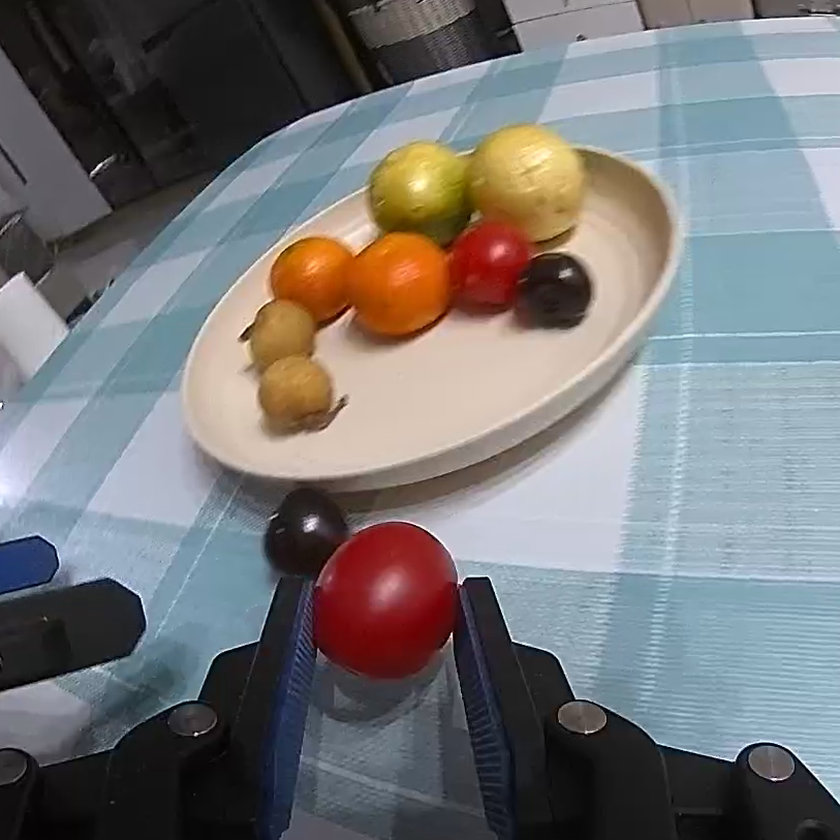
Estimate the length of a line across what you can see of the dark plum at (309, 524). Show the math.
True size ≈ 2.6 cm
Edges: (273, 569), (331, 499)
Size in pixels = √((331 - 273)² + (569 - 499)²) = 91 px
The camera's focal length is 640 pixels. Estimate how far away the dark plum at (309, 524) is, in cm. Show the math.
Depth = focal length · true size / size in pixels = 640 · 2.6 / 91 = 18.3 cm
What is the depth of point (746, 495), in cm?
14.1
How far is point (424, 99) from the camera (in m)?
0.48
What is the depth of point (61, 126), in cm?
237.5
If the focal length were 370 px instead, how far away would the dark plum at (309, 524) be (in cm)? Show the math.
Depth = focal length · true size / size in pixels = 370 · 2.6 / 91 = 10.6 cm
